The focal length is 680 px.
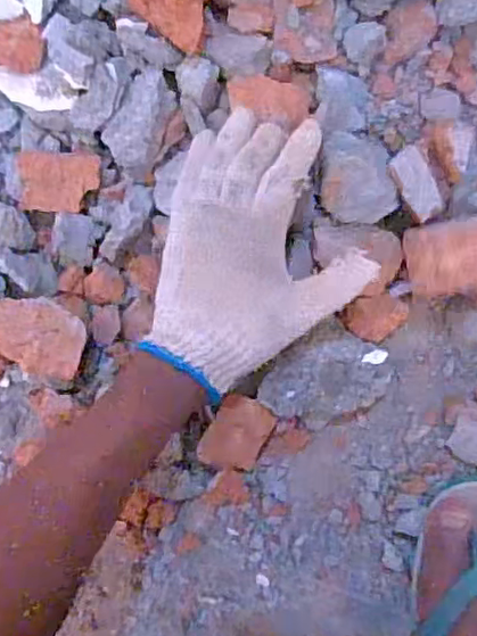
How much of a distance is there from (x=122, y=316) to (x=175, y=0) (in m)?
0.222

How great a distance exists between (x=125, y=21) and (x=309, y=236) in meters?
0.194

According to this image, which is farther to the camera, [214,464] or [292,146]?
[214,464]

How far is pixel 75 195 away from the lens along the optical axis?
49.8 centimetres

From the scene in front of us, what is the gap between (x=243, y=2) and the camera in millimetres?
455

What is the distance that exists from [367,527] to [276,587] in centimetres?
8.6

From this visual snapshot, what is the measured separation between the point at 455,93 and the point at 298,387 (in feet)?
0.786

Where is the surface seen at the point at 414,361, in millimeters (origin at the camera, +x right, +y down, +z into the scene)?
(136, 33, 514)

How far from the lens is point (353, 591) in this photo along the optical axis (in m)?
0.532

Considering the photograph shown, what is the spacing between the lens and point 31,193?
1.614 feet

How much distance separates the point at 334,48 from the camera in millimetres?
468

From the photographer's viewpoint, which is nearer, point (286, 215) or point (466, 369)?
point (286, 215)

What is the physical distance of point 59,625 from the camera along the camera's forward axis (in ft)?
1.776

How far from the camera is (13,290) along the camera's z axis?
0.494m

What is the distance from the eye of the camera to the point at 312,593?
53.4 centimetres

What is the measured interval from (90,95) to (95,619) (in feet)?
1.300

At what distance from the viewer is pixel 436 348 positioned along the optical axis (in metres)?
0.511

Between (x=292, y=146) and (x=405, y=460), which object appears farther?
(x=405, y=460)

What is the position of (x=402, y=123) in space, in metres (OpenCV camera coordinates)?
(0.121, -0.142, 0.489)

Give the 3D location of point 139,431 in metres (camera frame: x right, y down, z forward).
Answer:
(-0.074, 0.086, 0.521)

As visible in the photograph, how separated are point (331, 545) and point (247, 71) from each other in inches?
14.24
